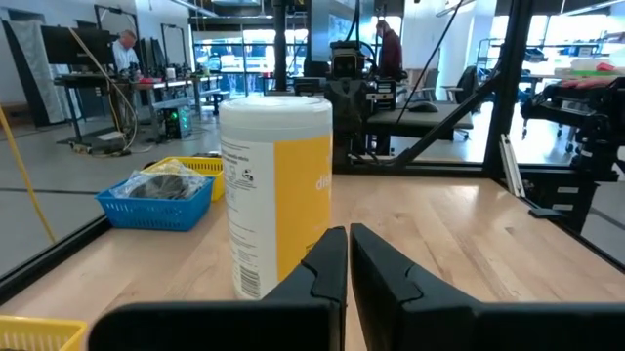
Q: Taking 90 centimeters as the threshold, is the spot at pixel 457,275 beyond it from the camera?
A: Nope.
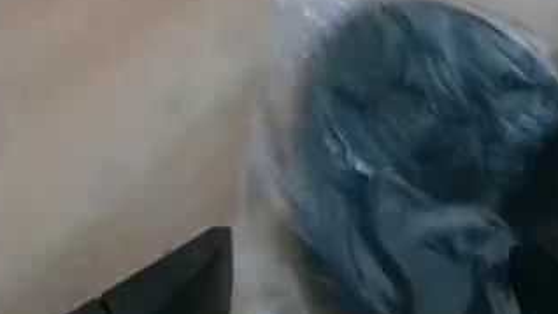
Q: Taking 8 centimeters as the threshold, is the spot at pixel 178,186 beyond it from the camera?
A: Yep.
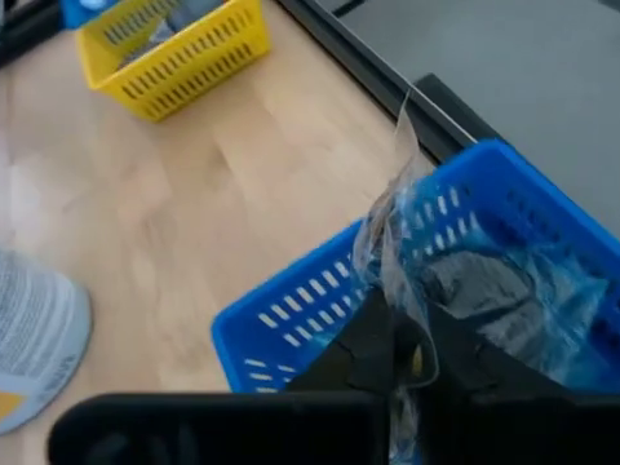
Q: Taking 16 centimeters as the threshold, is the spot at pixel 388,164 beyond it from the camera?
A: Yep.
